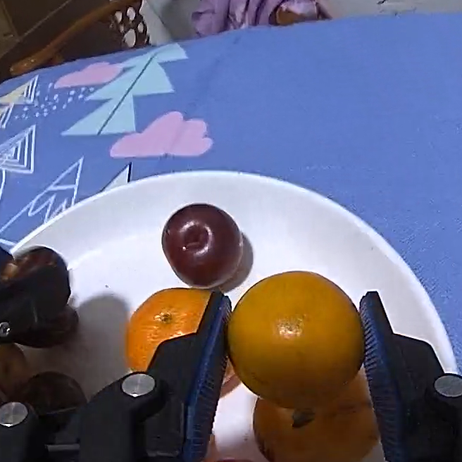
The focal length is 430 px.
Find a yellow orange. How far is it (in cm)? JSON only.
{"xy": [295, 338], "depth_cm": 9.8}
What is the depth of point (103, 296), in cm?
21.5
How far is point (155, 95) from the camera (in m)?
0.359
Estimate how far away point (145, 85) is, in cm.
37.6
